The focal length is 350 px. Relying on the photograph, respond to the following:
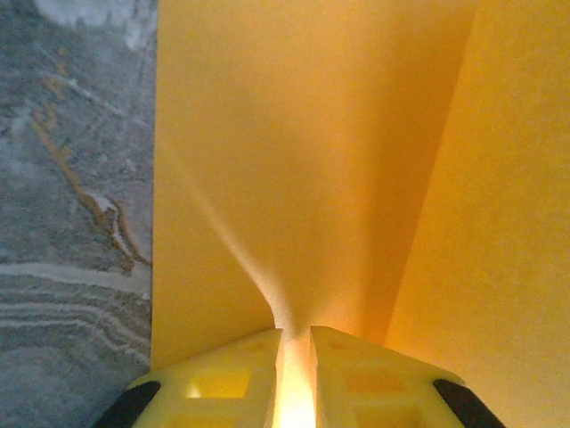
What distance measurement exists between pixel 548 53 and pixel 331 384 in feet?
0.240

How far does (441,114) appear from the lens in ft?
0.278

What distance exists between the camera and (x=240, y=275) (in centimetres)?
7.0

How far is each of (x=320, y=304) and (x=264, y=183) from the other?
0.131ft

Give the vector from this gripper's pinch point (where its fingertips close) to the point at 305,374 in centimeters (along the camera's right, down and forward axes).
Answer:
(0.3, 1.0, 0.6)

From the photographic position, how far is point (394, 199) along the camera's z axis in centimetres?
8.9

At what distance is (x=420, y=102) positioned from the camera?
80mm

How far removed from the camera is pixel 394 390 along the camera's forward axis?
2.38 inches

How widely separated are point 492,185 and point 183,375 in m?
0.074

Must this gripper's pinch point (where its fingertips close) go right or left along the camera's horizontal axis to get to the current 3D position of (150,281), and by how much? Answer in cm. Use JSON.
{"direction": "left", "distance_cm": 2.5}

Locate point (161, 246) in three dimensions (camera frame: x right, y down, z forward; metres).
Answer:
(-0.021, 0.005, 0.058)

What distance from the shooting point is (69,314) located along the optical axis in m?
0.052

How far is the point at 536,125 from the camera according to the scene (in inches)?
2.60

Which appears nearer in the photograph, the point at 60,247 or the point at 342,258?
the point at 60,247

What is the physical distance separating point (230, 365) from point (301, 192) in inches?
1.49

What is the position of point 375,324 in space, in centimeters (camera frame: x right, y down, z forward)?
(2.7, 3.4, 10.8)

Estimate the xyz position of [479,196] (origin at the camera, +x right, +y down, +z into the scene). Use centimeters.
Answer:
(4.2, -0.4, 7.7)

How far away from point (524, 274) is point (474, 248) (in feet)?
0.040

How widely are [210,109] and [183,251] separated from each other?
24 mm

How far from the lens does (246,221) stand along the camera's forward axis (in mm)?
66

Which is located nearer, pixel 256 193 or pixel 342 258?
pixel 256 193

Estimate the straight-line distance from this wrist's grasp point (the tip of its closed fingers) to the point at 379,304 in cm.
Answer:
2.9

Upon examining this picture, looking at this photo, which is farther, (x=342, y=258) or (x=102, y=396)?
(x=342, y=258)

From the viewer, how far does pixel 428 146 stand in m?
0.087
